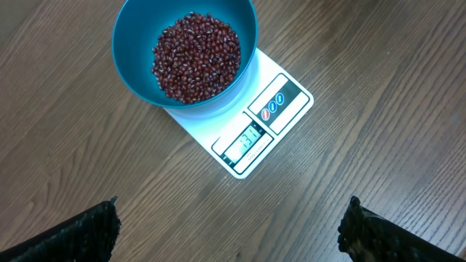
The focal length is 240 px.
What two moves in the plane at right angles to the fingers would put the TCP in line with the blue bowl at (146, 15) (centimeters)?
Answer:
Move the gripper 11.2 cm to the left and 7.3 cm up.
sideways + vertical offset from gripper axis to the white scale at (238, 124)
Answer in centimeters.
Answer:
In the gripper's own frame, pointing the fingers straight at the white scale at (238, 124) calls for a shift of 0.6 cm to the right and 6.1 cm down.
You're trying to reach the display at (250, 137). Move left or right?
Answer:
I'd say right.
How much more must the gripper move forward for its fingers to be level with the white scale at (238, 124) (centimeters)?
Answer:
Looks like 22.2 cm.
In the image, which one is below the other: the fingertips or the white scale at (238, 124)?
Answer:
The fingertips appear below the white scale at (238, 124) in the image.
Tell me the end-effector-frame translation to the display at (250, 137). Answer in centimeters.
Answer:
The TCP reaches the display at (250, 137) after a tool-frame translation of 2.2 cm to the right, 7.5 cm down and 21.3 cm forward.
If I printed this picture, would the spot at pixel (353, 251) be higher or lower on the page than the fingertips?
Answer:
In the picture, the spot at pixel (353, 251) appears lower than the fingertips.
